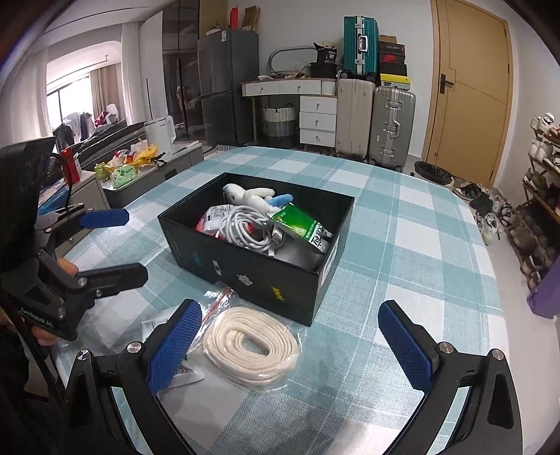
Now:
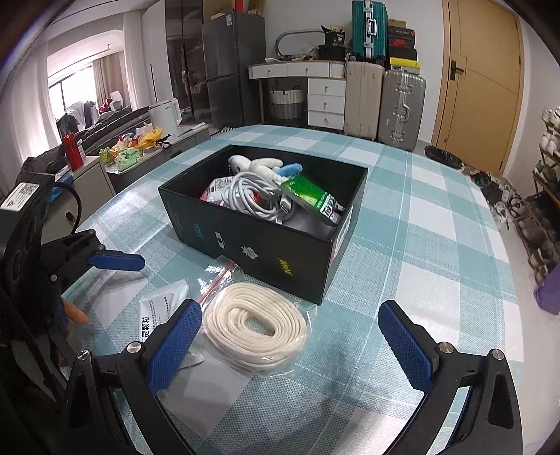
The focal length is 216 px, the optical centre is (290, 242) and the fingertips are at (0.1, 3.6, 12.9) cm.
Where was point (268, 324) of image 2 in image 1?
[263, 345]
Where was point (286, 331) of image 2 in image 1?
[279, 351]
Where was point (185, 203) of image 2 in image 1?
[183, 232]
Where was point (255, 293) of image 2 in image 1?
[250, 317]
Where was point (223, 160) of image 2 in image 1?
[217, 188]
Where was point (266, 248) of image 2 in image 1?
[259, 277]
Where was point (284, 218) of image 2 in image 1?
[276, 247]
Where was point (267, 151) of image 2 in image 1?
[260, 180]
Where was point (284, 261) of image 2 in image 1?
[276, 288]
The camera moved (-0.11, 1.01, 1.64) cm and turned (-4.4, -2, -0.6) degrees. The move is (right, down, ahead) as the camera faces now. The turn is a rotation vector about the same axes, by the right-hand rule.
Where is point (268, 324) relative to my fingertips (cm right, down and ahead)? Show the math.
In image 1: (263, 345)
Lens distortion: small
Corrected for the turn = (263, 345) rotated by (4.4, 2, 0.6) degrees = (270, 325)
Shift in x = 270 - 268 = 2 px, too small to triangulate
Depth by eye ≈ 14.4 cm
Right of the camera ≈ -1.5 cm
Down from the camera ≈ 5.7 cm
From the fingertips = (right, down, depth) - fingertips = (-1.5, 5.7, 14.4) - (0.1, 3.6, 12.9) = (-1.6, 2.1, 1.5) cm
Between the fingers? no
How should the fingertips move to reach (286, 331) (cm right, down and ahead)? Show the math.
In image 1: (279, 351)
Lens distortion: small
Corrected for the turn = (279, 351) rotated by (4.4, 2, 0.6) degrees = (286, 331)
Shift in x = 286 - 286 = 0 px, too small to triangulate
Depth by eye ≈ 13.5 cm
Right of the camera ≈ -0.3 cm
Down from the camera ≈ 5.9 cm
From the fingertips = (right, down, depth) - fingertips = (-0.3, 5.9, 13.5) - (0.1, 3.6, 12.9) = (-0.4, 2.3, 0.6) cm
Between the fingers? no
